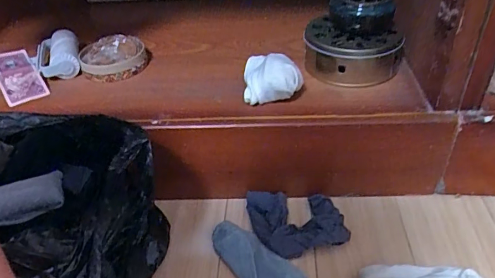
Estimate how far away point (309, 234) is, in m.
0.561
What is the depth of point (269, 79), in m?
0.543
